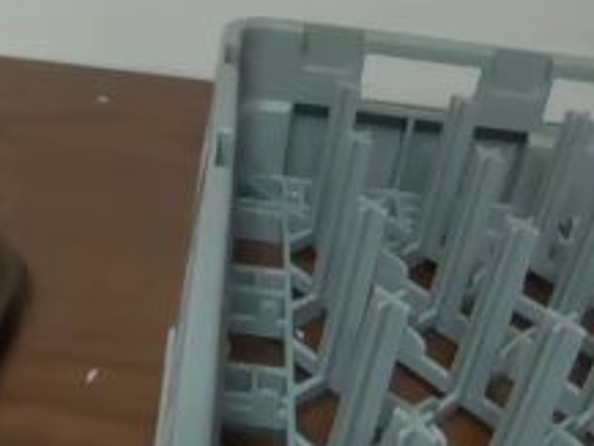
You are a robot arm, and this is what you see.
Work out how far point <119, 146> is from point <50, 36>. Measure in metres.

around 0.130 m

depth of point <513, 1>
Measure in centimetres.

around 59.3 cm

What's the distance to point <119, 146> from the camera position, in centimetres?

around 51.0 cm

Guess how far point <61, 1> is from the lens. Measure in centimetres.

around 57.5 cm

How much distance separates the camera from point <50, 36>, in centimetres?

around 58.8 cm

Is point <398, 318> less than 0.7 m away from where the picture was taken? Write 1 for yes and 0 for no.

1

